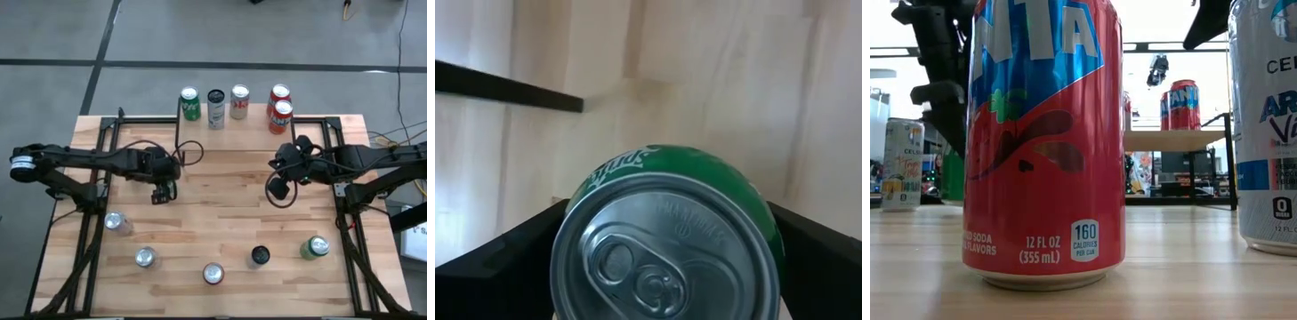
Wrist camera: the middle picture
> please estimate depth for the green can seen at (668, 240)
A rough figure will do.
74 millimeters
